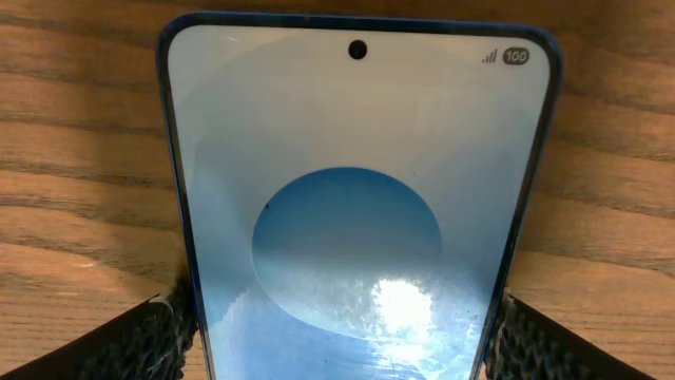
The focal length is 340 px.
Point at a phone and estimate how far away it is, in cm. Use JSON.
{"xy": [357, 126], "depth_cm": 7.0}
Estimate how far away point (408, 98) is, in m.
0.068
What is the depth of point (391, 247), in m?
0.081
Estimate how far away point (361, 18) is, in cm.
6.7
